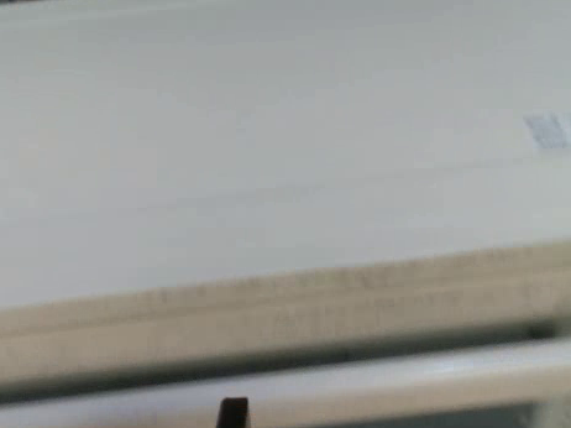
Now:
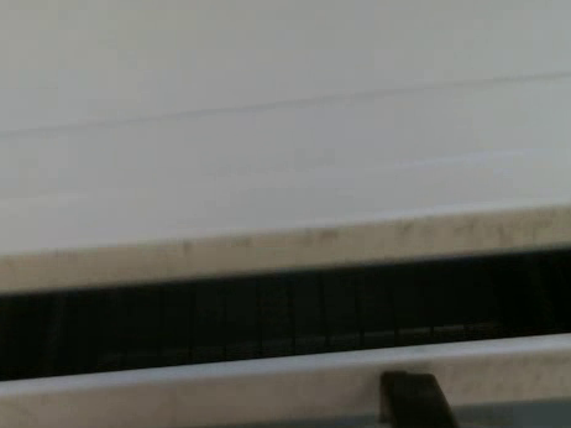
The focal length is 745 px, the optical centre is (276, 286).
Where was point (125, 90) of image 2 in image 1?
[117, 190]
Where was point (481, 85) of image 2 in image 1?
[355, 181]
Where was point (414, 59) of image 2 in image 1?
[313, 164]
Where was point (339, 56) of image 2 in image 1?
[263, 162]
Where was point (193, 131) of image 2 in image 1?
[164, 217]
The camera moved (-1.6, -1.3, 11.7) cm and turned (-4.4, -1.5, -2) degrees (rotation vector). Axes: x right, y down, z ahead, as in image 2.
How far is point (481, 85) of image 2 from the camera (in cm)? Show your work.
Same point in image 1: (355, 181)
Lens distortion: small
With the camera's turn undone = (355, 181) rotated by (4.4, 1.5, 2) degrees = (381, 125)
Shift in x = 381 − 481 = -100 px
Pixels from centre = 381 − 276 = 105 px
Depth = (focal length × move right − pixels from centre × move ahead) / shift = (745 × (-1.6) − 105 × 11.7) / (-100) = (-1192 − 1228.5) / (-100) = -2420.5 / (-100) = 24.2 cm
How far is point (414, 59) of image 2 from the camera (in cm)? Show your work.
Same point in image 1: (313, 164)
Lens distortion: small
With the camera's turn undone = (313, 164) rotated by (4.4, 1.5, 2) degrees = (339, 106)
Shift in x = 339 − 414 = -75 px
Pixels from centre = 339 − 276 = 63 px
Depth = (focal length × move right − pixels from centre × move ahead) / shift = (745 × (-1.6) − 63 × 11.7) / (-75) = (-1192 − 737.1) / (-75) = -1929.1 / (-75) = 25.7 cm
